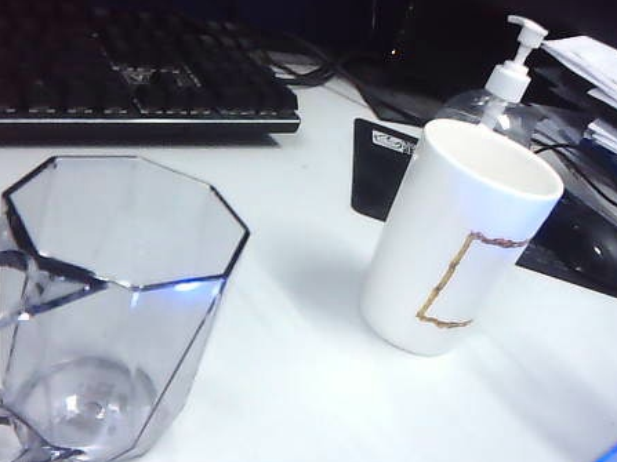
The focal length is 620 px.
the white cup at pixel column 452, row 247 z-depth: 13 inches.
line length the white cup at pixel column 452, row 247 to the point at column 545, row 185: 3 inches.
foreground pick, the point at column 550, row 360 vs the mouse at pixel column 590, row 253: The point at column 550, row 360.
